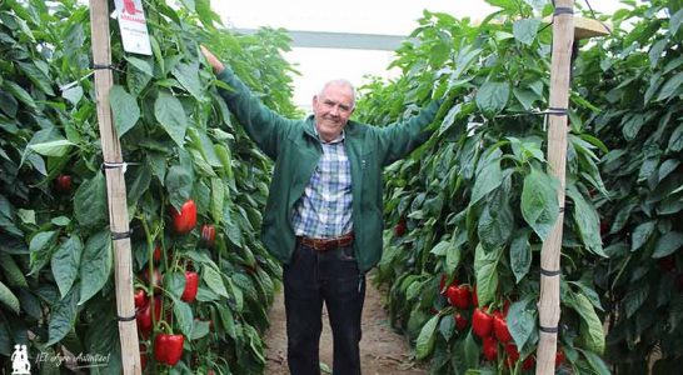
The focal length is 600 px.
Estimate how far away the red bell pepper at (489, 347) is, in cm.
200.8
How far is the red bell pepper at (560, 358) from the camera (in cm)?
194.8
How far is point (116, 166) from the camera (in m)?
1.57
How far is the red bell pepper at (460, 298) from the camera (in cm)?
224.8
